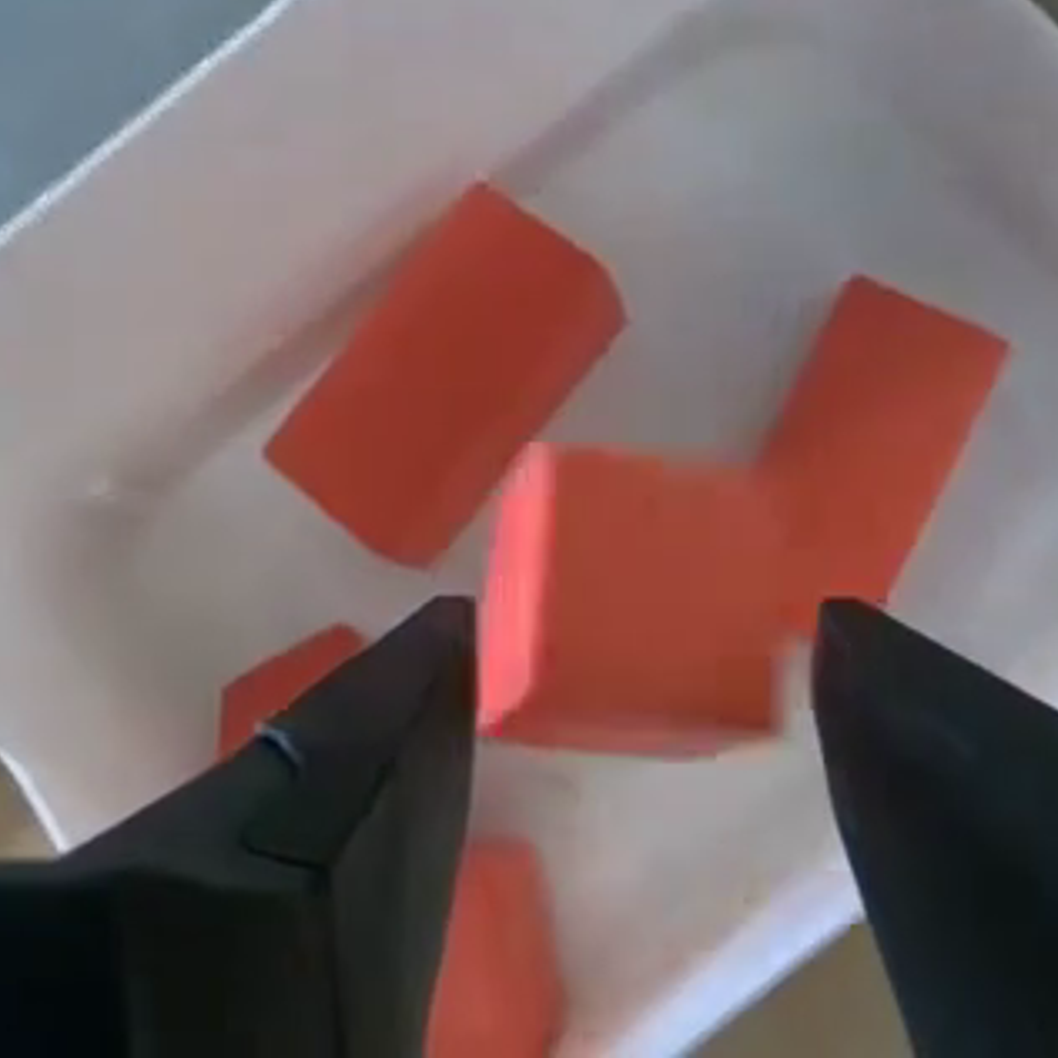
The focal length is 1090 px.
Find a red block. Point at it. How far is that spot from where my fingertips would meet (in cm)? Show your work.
Where the fingertips would meet: at (664, 655), depth ≈ 11.0 cm
Red block: at (902, 369), depth ≈ 18.2 cm
Ahead = object depth − fingertip depth = 18.2 − 11.0 = 7.2 cm
Right of the fingertips ≈ 4.7 cm
Down from the fingertips ≈ -3.5 cm
Total distance = √(ahead² + right² + down²) = √(7.2² + 4.7² + (-3.5)²) = 9.3 cm
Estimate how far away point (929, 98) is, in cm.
19.4
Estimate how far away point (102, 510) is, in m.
0.20
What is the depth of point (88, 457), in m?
0.19
